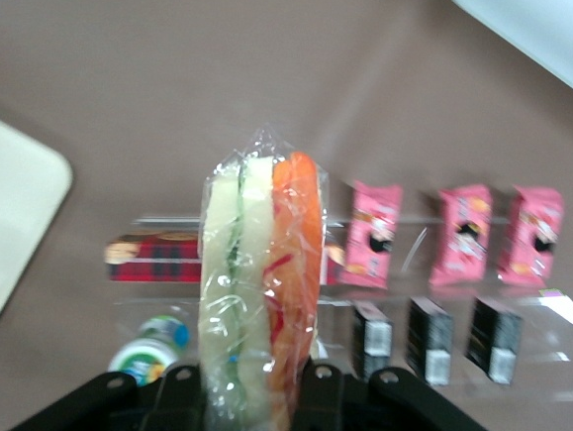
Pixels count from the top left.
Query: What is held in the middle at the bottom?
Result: It looks like a sandwich in clear wrapping.
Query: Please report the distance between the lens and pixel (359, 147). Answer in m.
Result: 0.499
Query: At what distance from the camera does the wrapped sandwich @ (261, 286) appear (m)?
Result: 0.131
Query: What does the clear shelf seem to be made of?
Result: It seems to be made of clear plastic.
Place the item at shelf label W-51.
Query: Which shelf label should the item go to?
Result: It should go to shelf label W-51.
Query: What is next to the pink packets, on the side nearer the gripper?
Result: A row of small black boxes is next to them.
